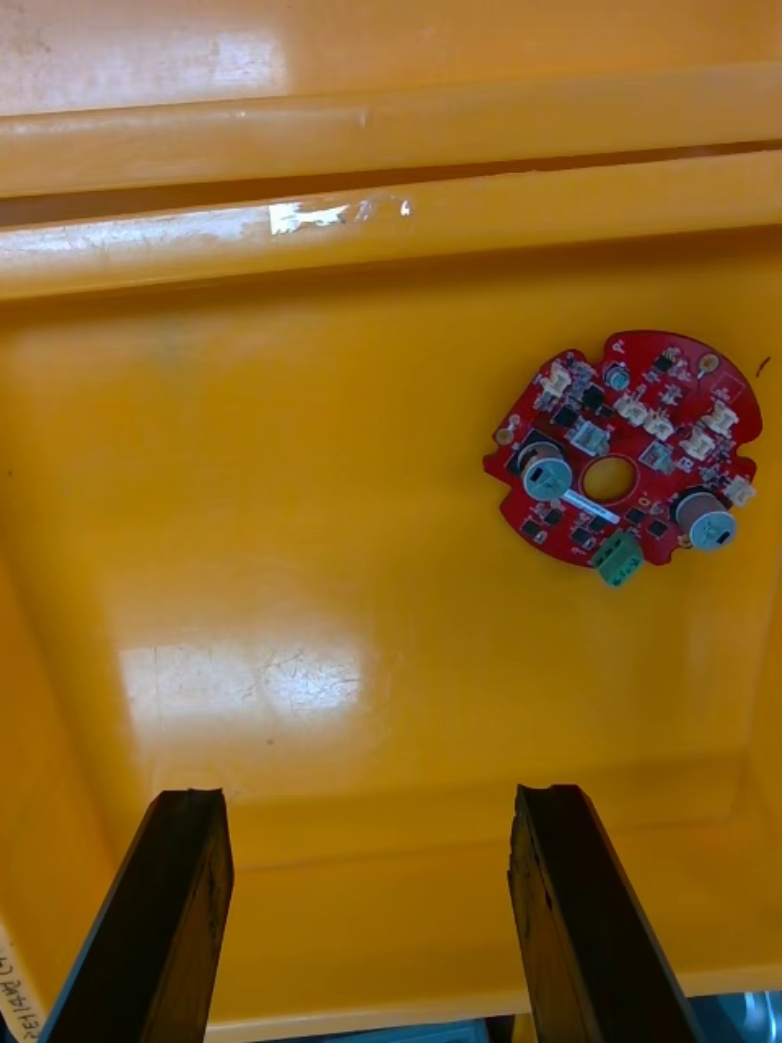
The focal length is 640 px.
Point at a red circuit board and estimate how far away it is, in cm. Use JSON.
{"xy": [683, 385], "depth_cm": 21.0}
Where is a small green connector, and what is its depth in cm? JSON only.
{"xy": [618, 559], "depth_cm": 24.0}
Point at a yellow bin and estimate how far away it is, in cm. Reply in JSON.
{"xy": [245, 494], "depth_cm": 23.3}
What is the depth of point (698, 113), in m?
0.135
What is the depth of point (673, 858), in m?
0.297
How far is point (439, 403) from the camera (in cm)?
22.3
